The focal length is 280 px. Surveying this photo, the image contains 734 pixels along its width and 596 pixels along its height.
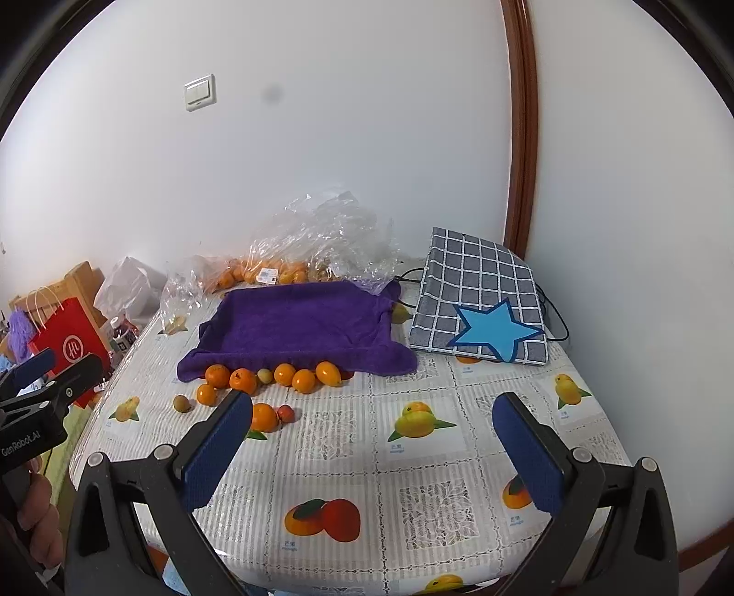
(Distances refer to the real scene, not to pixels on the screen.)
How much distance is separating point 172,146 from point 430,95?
0.671 metres

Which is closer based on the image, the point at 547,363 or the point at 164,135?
the point at 547,363

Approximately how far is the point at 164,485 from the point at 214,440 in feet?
0.094

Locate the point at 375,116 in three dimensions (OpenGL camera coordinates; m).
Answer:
(0.008, 0.453, -0.545)

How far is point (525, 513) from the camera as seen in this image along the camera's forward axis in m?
0.220

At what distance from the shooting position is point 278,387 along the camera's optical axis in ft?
1.316

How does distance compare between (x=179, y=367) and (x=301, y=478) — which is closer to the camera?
(x=301, y=478)

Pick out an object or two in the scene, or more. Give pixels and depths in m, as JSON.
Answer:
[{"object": "blue star", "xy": [495, 329], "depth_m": 0.445}, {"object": "small red fruit", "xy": [286, 413], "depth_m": 0.345}, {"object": "small brownish fruit", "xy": [182, 404], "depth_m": 0.346}, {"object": "purple towel-lined tray", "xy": [298, 321], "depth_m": 0.520}]

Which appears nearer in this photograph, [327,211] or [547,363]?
[547,363]

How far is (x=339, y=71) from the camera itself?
47.3cm

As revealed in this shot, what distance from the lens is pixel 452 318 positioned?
0.481 meters

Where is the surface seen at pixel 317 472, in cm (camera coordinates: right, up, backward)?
(-6.4, -18.8, -28.9)

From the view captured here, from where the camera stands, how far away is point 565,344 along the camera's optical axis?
1.717 ft

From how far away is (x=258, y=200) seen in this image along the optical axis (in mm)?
644

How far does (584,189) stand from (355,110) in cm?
52.5

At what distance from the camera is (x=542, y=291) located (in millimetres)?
612

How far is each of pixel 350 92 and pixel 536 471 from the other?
0.713m

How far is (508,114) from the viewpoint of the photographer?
52.9 cm
